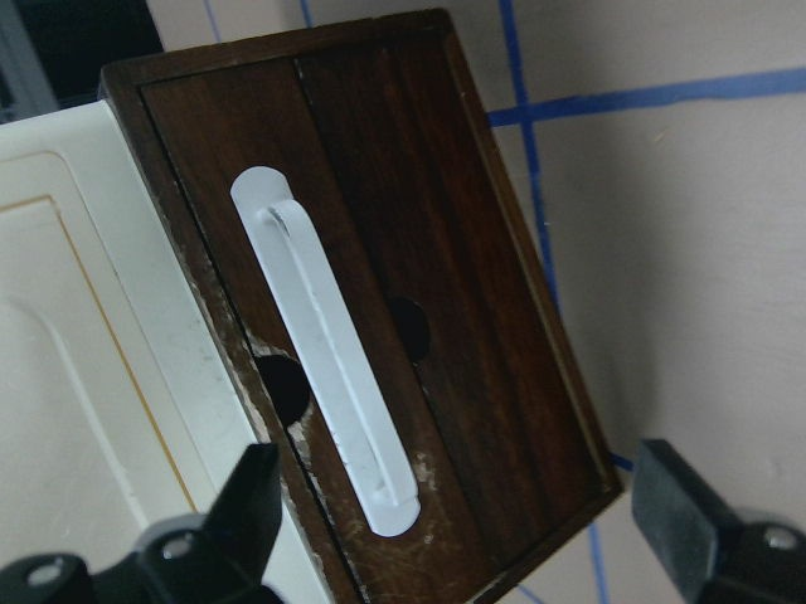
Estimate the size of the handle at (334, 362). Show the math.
Physical size ~ 20.7 cm
Opposite edges: (254, 168), (405, 530)
Apparent size = sqrt((405 - 254)**2 + (530 - 168)**2) = 392 px
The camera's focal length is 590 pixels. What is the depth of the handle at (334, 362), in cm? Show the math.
Distance from the camera = focal length * physical size / apparent size = 590 * 20.7 / 392 = 31.2 cm
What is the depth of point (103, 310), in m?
0.265
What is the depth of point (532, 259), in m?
0.384
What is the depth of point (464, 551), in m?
0.344
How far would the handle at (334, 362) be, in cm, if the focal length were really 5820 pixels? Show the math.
Distance from the camera = focal length * physical size / apparent size = 5820 * 20.7 / 392 = 307.3 cm
